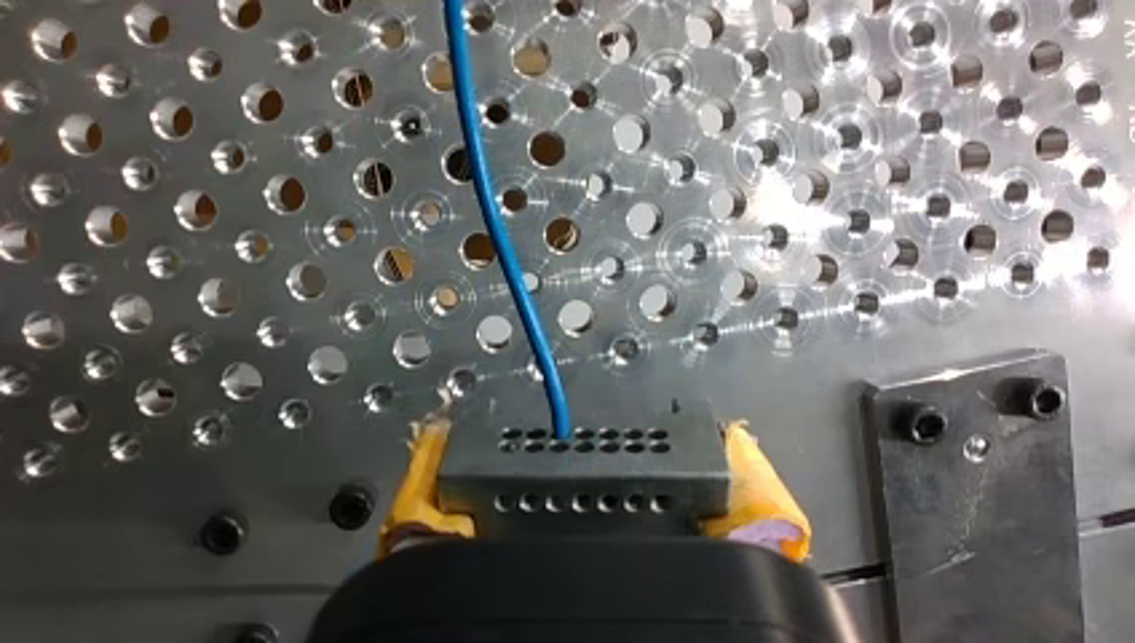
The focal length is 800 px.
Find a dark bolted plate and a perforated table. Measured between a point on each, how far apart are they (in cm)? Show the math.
Dark bolted plate: pixel (973, 494), depth ≈ 20.5 cm
Perforated table: pixel (202, 269), depth ≈ 18.5 cm
Offset across the image ≈ 19.4 cm
Depth offset = 20.5 − 18.5 = 2.0 cm
Distance = √(offset across the image² + depth offset²) = √(19.4² + 2.0²) = 19.5 cm
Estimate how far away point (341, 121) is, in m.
0.181
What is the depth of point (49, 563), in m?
0.194
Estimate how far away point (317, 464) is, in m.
0.195
